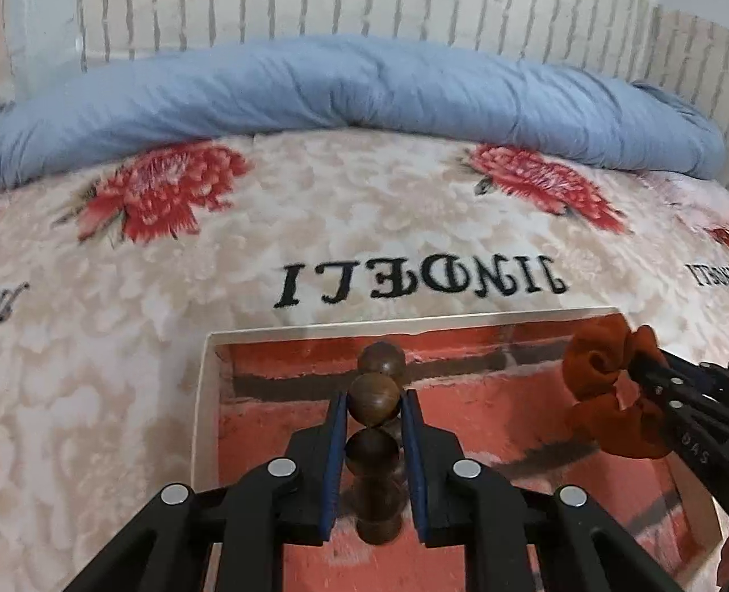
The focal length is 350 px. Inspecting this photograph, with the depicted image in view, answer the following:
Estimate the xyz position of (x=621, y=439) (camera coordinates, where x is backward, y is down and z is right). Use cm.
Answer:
(-13.5, 7.2, 13.4)

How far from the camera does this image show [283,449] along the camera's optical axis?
0.183 meters

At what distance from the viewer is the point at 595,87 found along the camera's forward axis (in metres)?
0.572

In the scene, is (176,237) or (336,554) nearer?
(336,554)

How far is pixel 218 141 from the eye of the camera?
0.490 m

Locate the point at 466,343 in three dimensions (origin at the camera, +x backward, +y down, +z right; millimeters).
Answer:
(-242, 33, 73)

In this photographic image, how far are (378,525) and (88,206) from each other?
1.682 feet

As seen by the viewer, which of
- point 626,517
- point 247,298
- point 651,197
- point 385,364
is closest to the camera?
point 385,364

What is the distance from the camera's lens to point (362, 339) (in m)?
0.221

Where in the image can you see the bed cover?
[89, 352]

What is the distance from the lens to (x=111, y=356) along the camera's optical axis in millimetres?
212

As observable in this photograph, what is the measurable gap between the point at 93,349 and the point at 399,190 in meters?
0.358

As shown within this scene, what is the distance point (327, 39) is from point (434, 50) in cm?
21.3

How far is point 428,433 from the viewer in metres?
0.087

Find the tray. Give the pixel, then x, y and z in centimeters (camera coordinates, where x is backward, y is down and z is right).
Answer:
(206, 408), at (-17.3, 6.1, -8.8)

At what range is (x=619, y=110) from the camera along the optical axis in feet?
1.777

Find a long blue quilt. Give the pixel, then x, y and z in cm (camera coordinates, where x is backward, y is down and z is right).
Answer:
(317, 90), at (-48.0, -32.3, -7.4)

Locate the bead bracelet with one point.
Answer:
(373, 403)

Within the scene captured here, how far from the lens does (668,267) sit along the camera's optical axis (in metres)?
0.370

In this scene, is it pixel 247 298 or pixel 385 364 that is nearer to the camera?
pixel 385 364

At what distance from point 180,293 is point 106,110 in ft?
1.493
